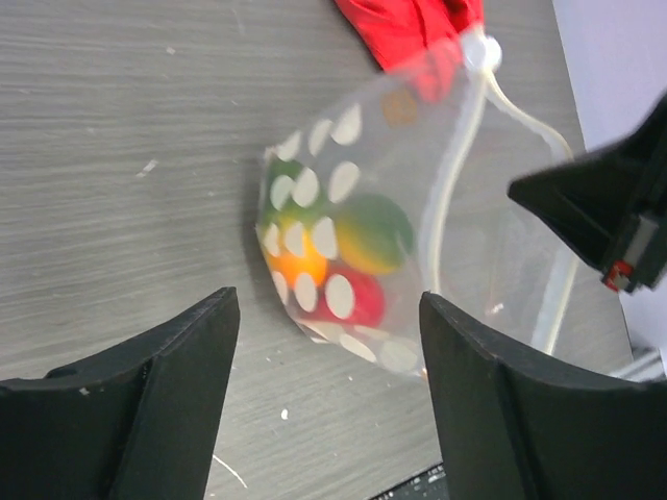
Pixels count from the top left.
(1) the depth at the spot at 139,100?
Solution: 38 cm, roughly.
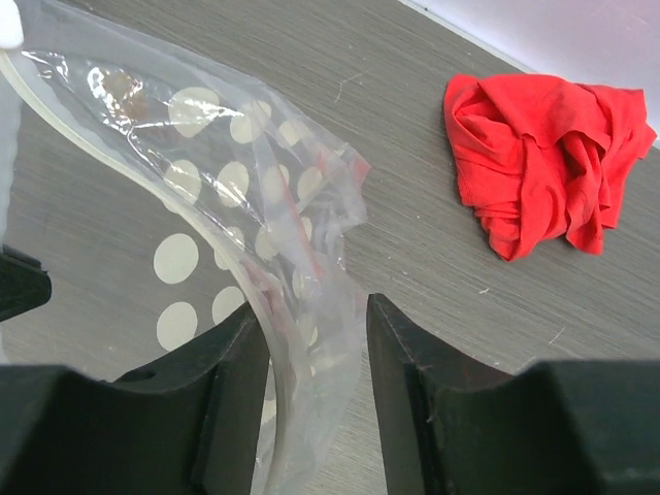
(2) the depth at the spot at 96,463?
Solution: 4 cm, roughly.
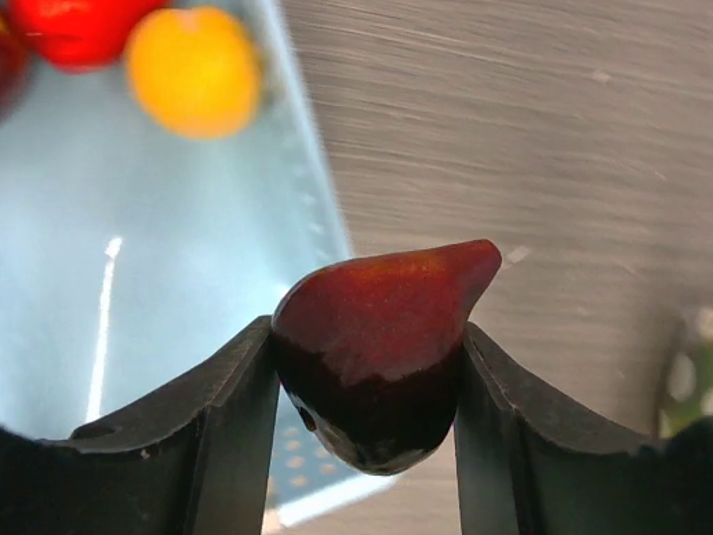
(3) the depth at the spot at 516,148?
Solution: 32 cm, roughly.
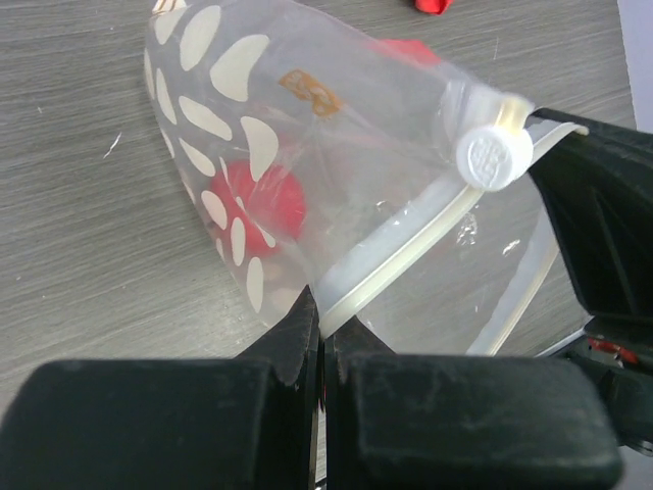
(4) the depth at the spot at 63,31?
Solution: 31 cm, roughly.
